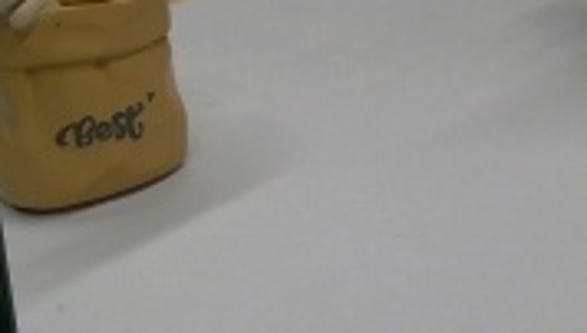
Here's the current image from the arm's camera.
From where the picture was taken, the surface at (136,308) is about 0.225 meters away.
From where the picture was taken, the surface at (18,67) is about 0.248 meters away.
From where the picture was taken, the surface at (255,67) is about 0.397 meters away.
From where the picture was taken, the surface at (321,60) is about 0.400 meters away.
